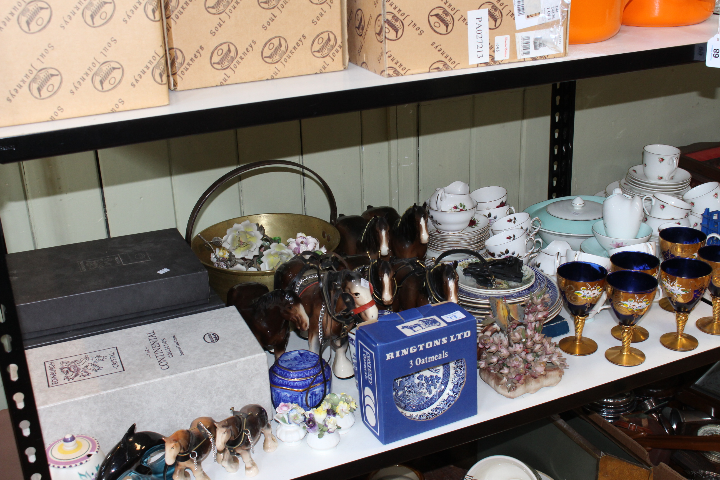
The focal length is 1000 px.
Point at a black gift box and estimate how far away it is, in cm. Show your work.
Location: (106, 284)
Opposite edges: (15, 296), (207, 271)
Apparent size = √((207 − 15)² + (296 − 271)²) = 194 px
Physical size ≈ 30.7 cm
Distance from the camera = focal length × physical size / apparent size = 1000 × 30.7 / 194 = 158.2 cm
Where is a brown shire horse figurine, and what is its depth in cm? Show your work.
Location: (335, 312)
Opposite edges: (334, 271), (337, 376)
Apparent size = √((337 − 334)² + (376 − 271)²) = 105 px
Physical size ≈ 16.6 cm
Distance from the camera = focal length × physical size / apparent size = 1000 × 16.6 / 105 = 158.1 cm
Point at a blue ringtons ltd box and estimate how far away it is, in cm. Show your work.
Location: (417, 370)
Opposite edges: (376, 436), (458, 305)
Apparent size = √((458 − 376)² + (436 − 305)²) = 155 px
Physical size ≈ 23.4 cm
Distance from the camera = focal length × physical size / apparent size = 1000 × 23.4 / 155 = 151.0 cm
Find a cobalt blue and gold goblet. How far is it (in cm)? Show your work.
Location: (579, 301)
Opposite edges: (577, 355), (582, 262)
Apparent size = √((582 − 577)² + (355 − 262)²) = 93 px
Physical size ≈ 15.7 cm
Distance from the camera = focal length × physical size / apparent size = 1000 × 15.7 / 93 = 168.8 cm
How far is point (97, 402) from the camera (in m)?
1.413
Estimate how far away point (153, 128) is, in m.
1.317
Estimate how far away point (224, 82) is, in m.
1.448
